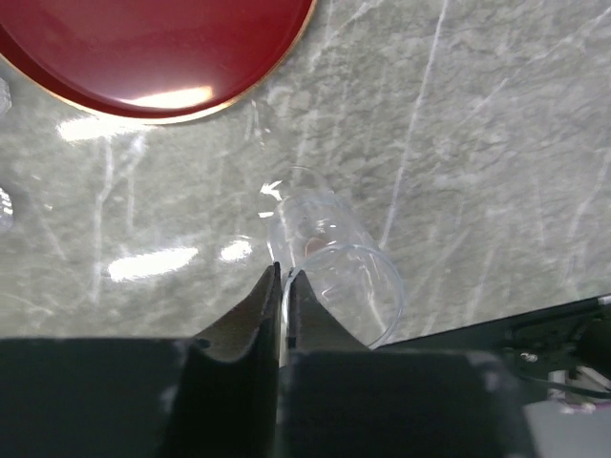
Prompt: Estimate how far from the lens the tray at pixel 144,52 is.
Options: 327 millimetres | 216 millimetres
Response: 327 millimetres

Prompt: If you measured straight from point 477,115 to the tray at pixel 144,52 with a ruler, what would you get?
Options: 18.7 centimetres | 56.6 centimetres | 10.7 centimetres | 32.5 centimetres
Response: 32.5 centimetres

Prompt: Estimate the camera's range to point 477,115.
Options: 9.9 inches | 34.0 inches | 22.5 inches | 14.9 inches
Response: 14.9 inches

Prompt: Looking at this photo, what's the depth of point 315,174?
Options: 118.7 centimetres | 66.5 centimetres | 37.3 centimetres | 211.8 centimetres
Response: 37.3 centimetres

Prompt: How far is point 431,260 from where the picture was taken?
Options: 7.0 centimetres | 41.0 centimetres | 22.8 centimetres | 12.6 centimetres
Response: 41.0 centimetres

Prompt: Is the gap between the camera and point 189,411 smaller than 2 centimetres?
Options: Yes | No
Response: No

